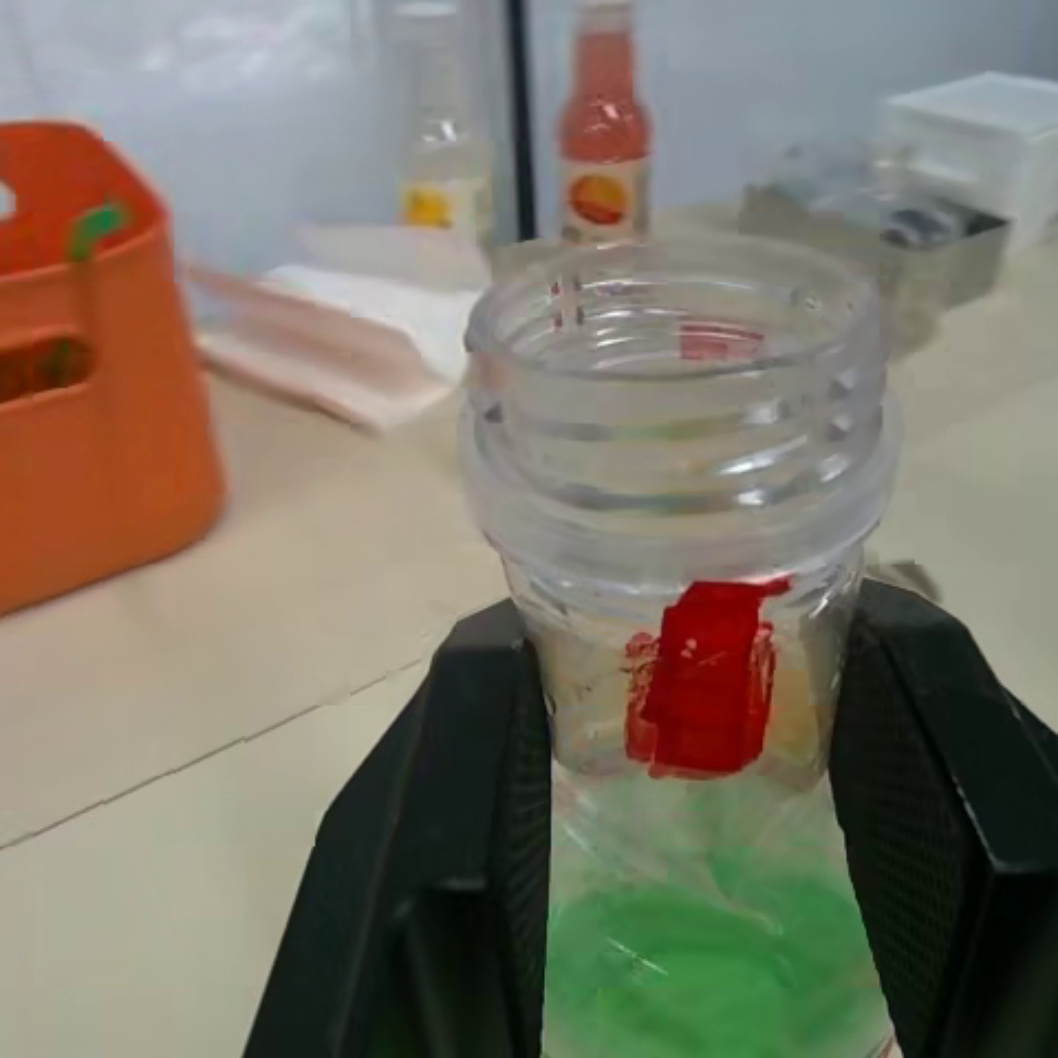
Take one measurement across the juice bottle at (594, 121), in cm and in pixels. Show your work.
Physical span ≈ 5.4 cm
Edge pixels: (563, 121), (649, 121)
Span in the image = 649 - 563 = 86 px
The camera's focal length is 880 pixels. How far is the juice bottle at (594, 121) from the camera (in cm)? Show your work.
Depth = focal length * physical span / span in the image = 880 * 5.4 / 86 = 55.3 cm
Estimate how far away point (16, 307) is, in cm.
30.2
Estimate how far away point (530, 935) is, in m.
0.067
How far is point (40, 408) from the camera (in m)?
0.326
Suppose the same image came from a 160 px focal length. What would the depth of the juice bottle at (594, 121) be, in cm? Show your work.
Depth = focal length * physical span / span in the image = 160 * 5.4 / 86 = 10.0 cm
